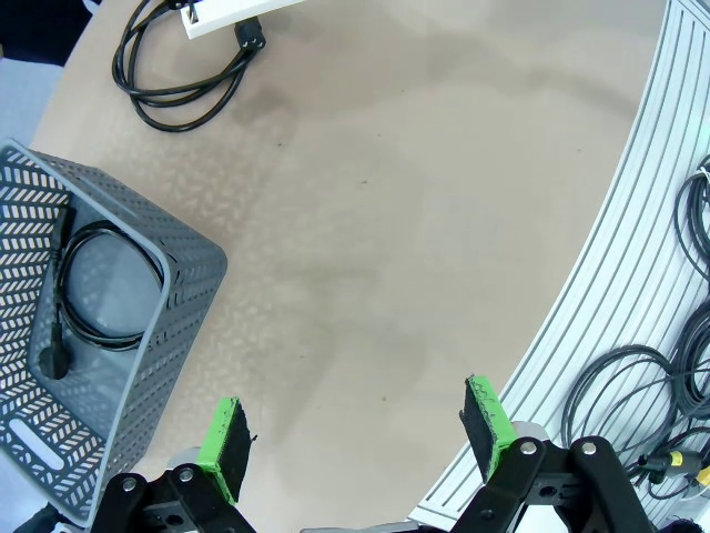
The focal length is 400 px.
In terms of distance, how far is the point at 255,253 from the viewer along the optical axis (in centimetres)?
35.2

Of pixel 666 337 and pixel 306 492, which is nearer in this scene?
pixel 306 492

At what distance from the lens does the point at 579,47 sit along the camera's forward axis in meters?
0.311

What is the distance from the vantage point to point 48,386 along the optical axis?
1.245 feet

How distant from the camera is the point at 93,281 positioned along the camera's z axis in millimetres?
361

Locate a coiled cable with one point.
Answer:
(98, 291)

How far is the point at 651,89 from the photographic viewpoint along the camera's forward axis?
437 millimetres

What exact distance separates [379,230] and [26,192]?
339 mm

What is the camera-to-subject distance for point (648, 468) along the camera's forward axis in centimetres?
41.9

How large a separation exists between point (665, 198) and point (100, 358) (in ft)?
2.502

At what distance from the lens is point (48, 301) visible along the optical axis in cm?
36.8

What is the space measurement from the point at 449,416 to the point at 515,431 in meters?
0.279

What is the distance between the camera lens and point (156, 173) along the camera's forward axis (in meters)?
0.348

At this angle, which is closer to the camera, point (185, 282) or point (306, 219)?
point (185, 282)

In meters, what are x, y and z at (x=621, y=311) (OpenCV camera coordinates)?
(0.377, 0.055, 0.479)

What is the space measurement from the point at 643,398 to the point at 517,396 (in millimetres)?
230

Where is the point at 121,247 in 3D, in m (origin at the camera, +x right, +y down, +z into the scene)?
(-0.232, -0.025, 0.355)

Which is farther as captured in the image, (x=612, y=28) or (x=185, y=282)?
(x=612, y=28)
